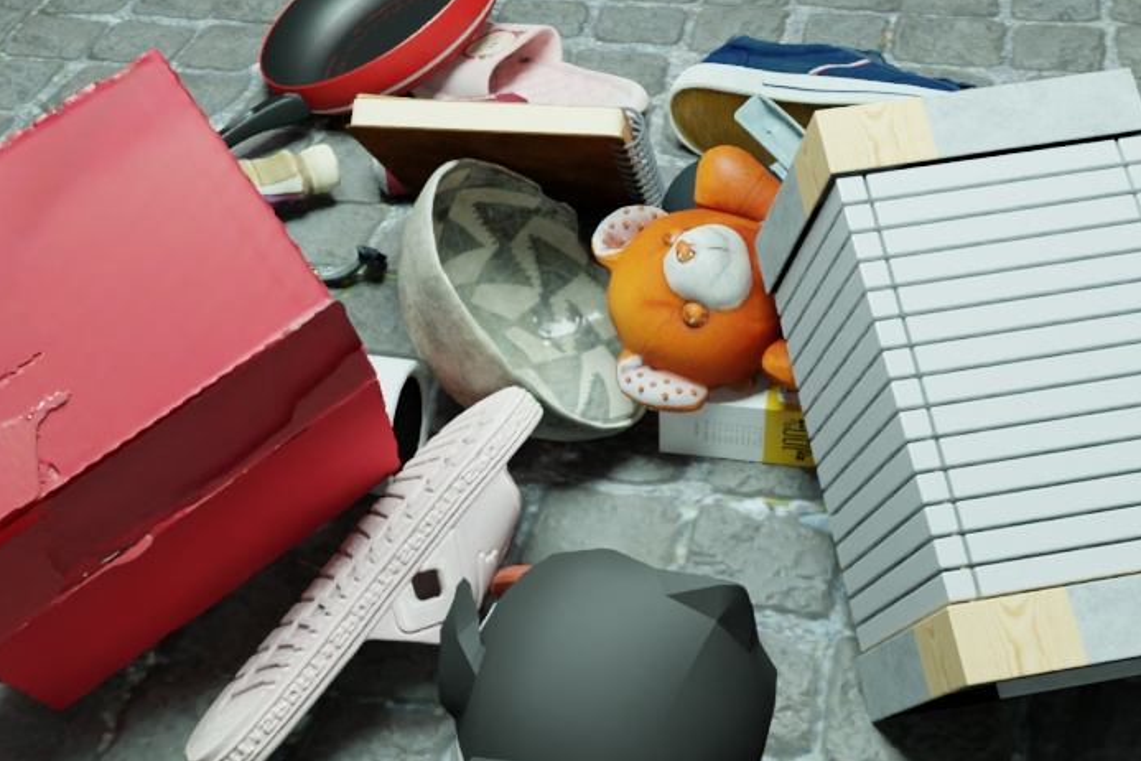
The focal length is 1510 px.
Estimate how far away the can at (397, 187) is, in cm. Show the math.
Opposite edges: (380, 190), (523, 97)
Physical span parallel to the image plane ≈ 12.1 cm
Span in pixels = √((523 - 380)² + (190 - 97)²) = 171 px
Depth = focal length · physical span / span in pixels = 1510 · 12.1 / 171 = 106.8 cm
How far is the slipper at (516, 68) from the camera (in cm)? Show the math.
Opposite edges: (415, 88), (649, 102)
Physical span parallel to the image plane ≈ 17.8 cm
Span in pixels = √((649 - 415)² + (102 - 88)²) = 234 px
Depth = focal length · physical span / span in pixels = 1510 · 17.8 / 234 = 114.9 cm
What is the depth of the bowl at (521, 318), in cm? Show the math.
Opposite edges: (533, 182), (535, 437)
Physical span parallel to the image plane ≈ 14.5 cm
Span in pixels = √((535 - 533)² + (437 - 182)²) = 255 px
Depth = focal length · physical span / span in pixels = 1510 · 14.5 / 255 = 85.9 cm
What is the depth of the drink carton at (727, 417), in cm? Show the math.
Opposite edges: (658, 416), (806, 430)
Physical span parallel to the image plane ≈ 8.4 cm
Span in pixels = √((806 - 658)² + (430 - 416)²) = 149 px
Depth = focal length · physical span / span in pixels = 1510 · 8.4 / 149 = 85.1 cm
